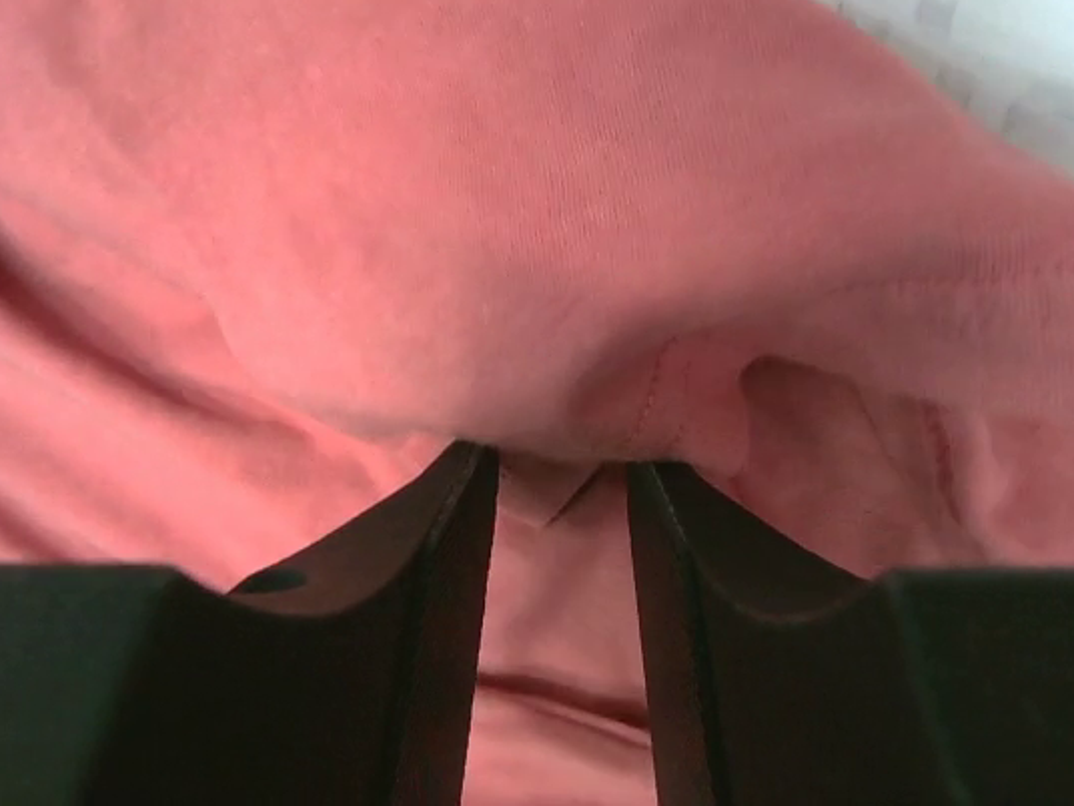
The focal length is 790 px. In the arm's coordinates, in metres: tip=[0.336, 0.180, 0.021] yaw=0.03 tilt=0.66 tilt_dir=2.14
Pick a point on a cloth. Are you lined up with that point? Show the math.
Cloth: pixel (347, 159)
Going straight down, the gripper lands at: (560, 434)
Offset right in the image ≈ -0.034 m
Offset up in the image ≈ 0.051 m
Image right, in the arm's axes = (cos(yaw), sin(yaw)) = (cos(0.03), sin(0.03)) = (1.000, 0.030)
Image up, in the arm's axes = (-sin(yaw), cos(yaw)) = (-0.030, 1.000)
Move = offset right × image right + offset up × image up = -0.034 × (1.000, 0.030) + 0.051 × (-0.030, 1.000) = (-0.036, 0.050) m
Goal = tip + move = (0.336, 0.180) + (-0.036, 0.050) = (0.300, 0.230) m
Distance to move = √((-0.036)² + 0.050²) = 0.062 m
Lined up (within 0.02 m)? 0.062 ≥ 0.02, so no
